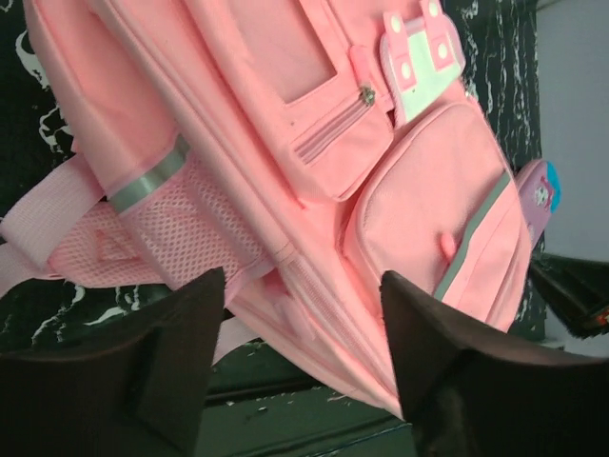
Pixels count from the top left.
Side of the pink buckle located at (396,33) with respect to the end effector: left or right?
right
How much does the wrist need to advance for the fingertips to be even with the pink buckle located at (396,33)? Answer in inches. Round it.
approximately 8 inches
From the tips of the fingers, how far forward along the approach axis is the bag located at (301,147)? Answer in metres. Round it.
approximately 0.08 metres
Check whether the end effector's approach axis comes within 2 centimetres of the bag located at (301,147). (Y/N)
Y
